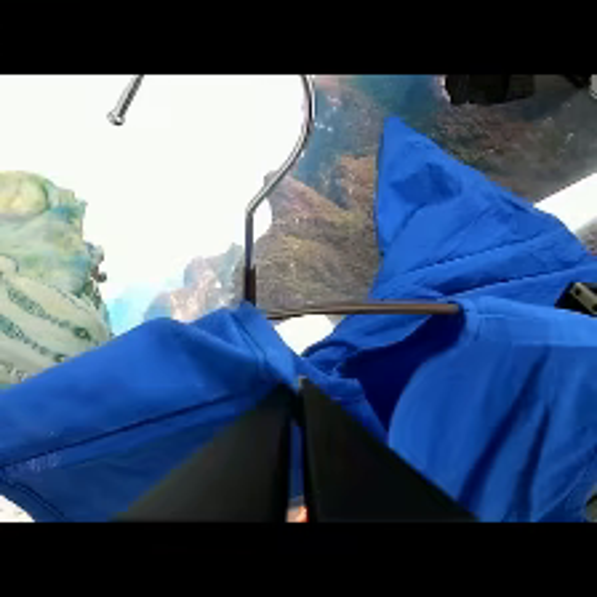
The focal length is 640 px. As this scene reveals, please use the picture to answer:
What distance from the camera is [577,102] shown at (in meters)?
0.995

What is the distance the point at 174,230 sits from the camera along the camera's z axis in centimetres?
79.2

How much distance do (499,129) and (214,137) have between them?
42.2 centimetres

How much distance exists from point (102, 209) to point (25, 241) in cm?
10.9

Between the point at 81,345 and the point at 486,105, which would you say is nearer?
the point at 81,345

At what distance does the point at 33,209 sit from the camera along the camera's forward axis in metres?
0.779

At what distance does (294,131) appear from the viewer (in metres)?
0.896

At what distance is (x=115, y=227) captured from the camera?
786 millimetres

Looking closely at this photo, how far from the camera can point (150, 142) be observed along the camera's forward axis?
2.813 ft

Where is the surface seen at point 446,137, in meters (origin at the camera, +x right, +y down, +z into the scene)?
(0.242, -0.248, 0.924)

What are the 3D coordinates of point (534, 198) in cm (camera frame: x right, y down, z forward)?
(35.3, -15.2, 88.4)

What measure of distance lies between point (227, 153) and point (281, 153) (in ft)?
0.239

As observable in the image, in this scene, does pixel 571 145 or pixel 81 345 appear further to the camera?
pixel 571 145

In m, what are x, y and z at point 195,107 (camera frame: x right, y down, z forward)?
(-0.117, -0.281, 0.897)

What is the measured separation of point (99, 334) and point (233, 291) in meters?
0.164

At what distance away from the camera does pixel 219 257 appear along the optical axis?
2.555 ft

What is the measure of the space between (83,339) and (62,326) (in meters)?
0.025

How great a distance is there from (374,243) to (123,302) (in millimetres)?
316

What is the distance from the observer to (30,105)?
0.866 meters

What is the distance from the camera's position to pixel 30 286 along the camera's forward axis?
0.655 m
